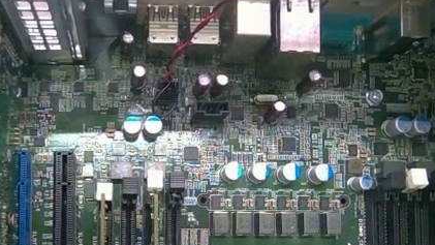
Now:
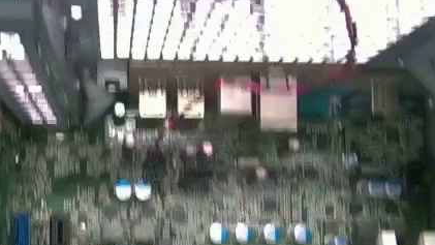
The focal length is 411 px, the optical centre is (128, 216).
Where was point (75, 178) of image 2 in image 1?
[81, 113]
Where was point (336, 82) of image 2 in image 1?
[361, 7]
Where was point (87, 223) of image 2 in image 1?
[93, 163]
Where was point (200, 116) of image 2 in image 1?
[215, 41]
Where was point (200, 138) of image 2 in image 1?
[214, 72]
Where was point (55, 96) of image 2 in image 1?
[60, 9]
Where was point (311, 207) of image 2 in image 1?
[333, 146]
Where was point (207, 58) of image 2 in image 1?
out of view
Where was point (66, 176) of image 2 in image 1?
[71, 110]
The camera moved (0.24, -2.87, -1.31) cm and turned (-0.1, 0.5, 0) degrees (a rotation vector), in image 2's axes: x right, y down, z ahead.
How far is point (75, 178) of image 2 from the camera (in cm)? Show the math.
Same point in image 1: (81, 113)
Lens distortion: small
With the camera's turn undone = (81, 113) rotated by (0.1, -0.5, 0) degrees = (77, 112)
Disparity in y = 112 - 178 = -66 px
Pixels from centre = 112 - 216 = -104 px
Depth = (focal length * move down - pixels from centre * move ahead) / disparity = (411 * (-2.87) - (-104) * (-1.31)) / (-66) = (-1179.57 - 136.24) / (-66) = -1315.81 / (-66) = 19.9 cm
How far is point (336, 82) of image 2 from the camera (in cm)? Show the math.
Same point in image 1: (361, 7)
Lens distortion: small
With the camera's turn undone = (361, 7) rotated by (0.1, -0.5, 0) degrees = (356, 7)
Disparity in y = 7 - 82 = -75 px
Pixels from centre = 7 - 216 = -209 px
Depth = (focal length * move down - pixels from centre * move ahead) / disparity = (411 * (-2.87) - (-209) * (-1.31)) / (-75) = (-1179.57 - 273.79) / (-75) = -1453.36 / (-75) = 19.4 cm
